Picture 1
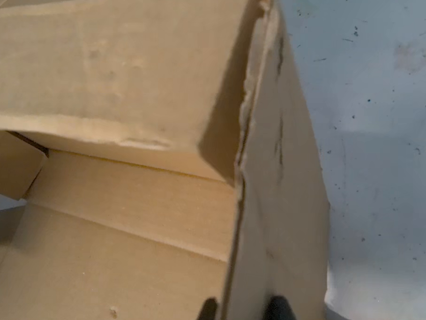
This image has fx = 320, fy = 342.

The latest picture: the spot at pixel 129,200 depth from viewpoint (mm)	270
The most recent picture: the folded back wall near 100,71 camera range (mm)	85
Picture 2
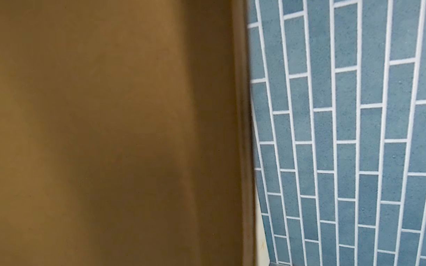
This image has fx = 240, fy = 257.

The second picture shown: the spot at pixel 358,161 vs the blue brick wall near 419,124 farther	spot at pixel 358,161
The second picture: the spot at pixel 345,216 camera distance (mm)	475
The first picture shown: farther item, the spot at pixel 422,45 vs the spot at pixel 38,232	spot at pixel 38,232
